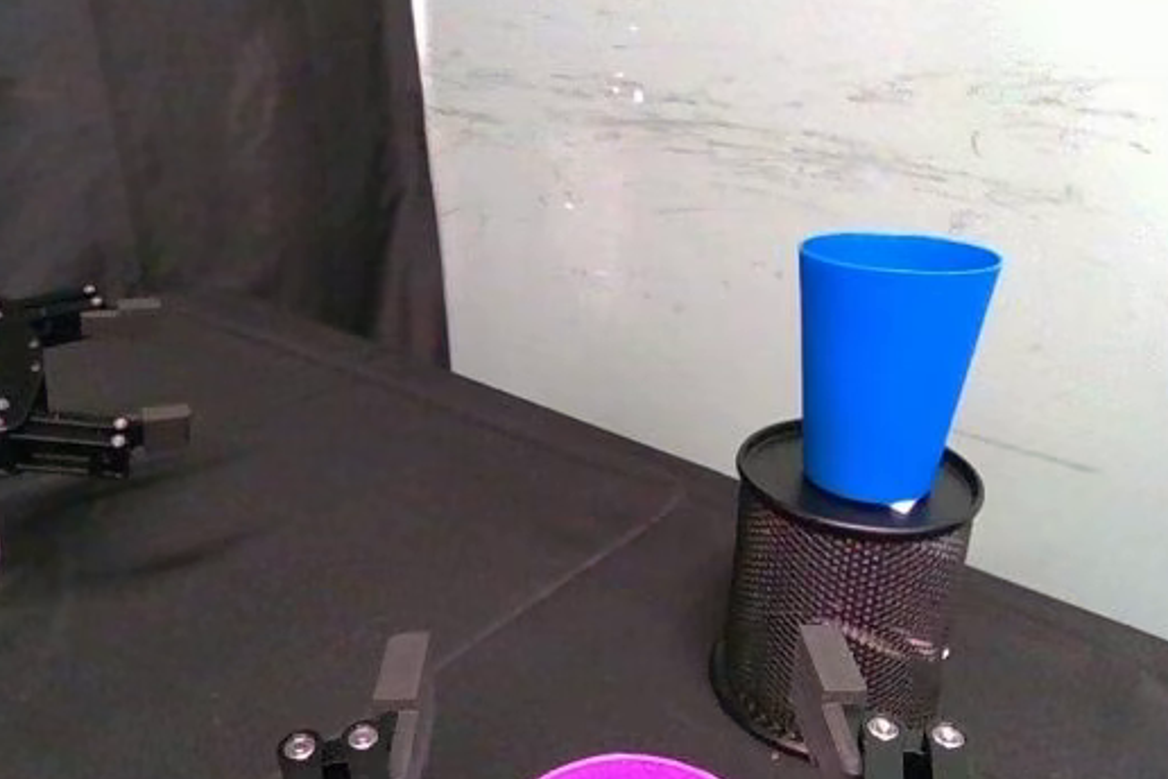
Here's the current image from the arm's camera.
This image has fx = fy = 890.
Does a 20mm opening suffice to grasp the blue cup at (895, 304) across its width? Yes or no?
No
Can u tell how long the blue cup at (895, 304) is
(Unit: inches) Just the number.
4
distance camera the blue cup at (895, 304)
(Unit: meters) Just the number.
0.27
